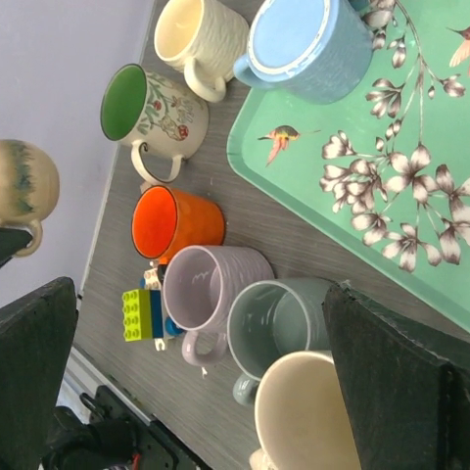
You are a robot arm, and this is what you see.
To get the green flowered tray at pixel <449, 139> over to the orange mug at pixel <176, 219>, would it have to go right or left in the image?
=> Left
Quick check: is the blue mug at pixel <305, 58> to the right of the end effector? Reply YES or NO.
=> YES
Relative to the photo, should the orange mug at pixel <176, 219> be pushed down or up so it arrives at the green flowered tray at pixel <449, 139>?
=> Up
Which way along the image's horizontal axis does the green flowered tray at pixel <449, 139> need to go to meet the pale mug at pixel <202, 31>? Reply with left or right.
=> Left
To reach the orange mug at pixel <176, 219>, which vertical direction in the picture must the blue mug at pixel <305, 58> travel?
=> Down
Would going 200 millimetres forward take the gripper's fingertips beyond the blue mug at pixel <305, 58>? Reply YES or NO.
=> NO
